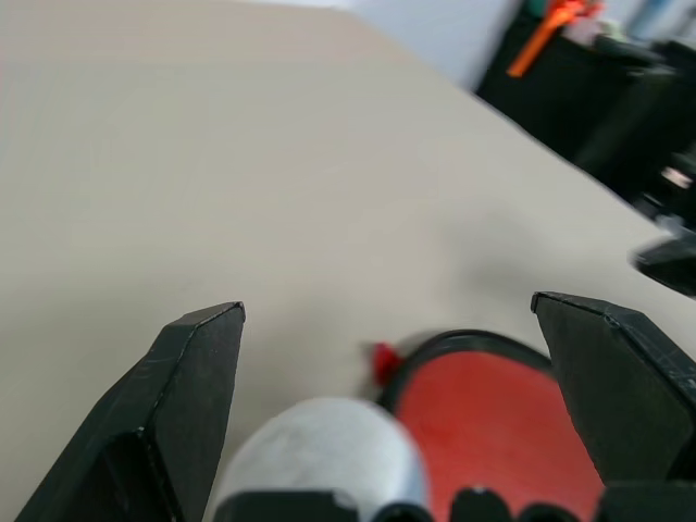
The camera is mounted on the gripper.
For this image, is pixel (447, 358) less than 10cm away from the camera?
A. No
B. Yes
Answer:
A
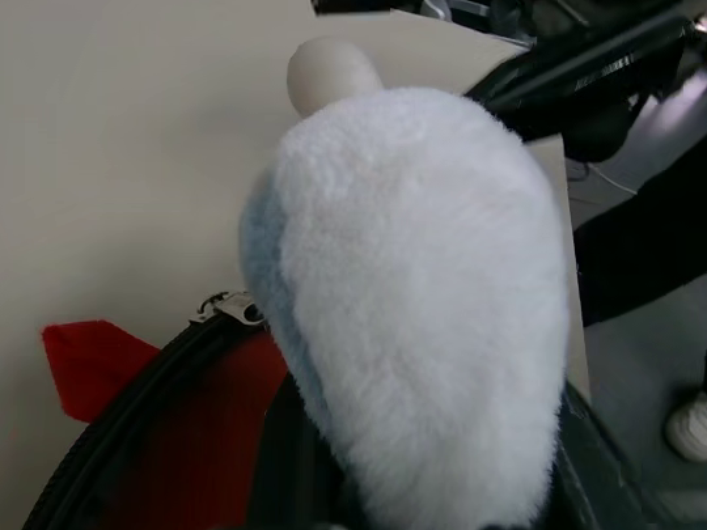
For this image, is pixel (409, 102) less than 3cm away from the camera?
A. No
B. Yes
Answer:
A
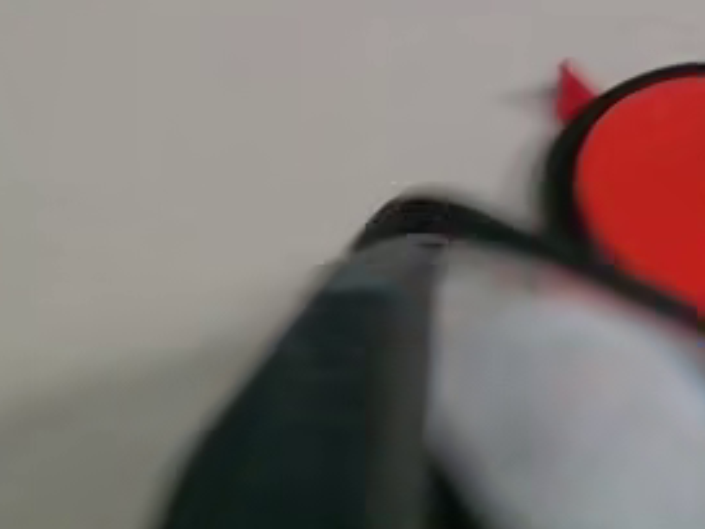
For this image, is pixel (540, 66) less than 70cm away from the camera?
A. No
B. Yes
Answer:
B
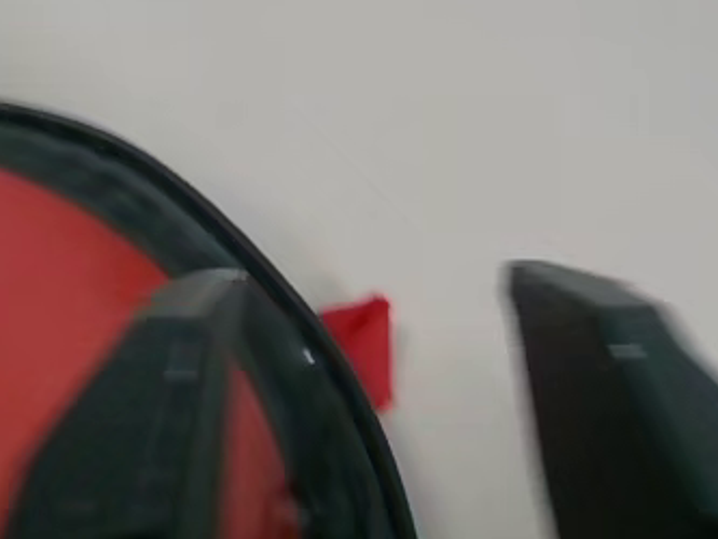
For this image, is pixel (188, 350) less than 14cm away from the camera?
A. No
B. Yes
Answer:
B
